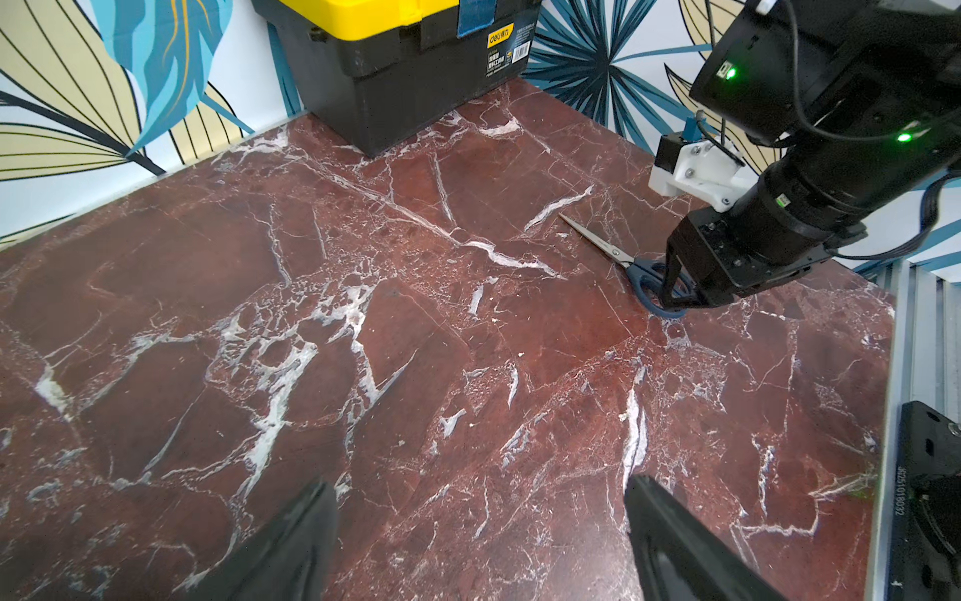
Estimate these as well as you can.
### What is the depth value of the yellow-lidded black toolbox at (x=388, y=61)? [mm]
Maybe 334 millimeters.

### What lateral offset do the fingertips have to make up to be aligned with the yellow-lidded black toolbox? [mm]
Maybe 90 millimeters left.

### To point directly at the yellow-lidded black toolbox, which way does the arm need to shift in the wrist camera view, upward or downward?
Move the hand up.

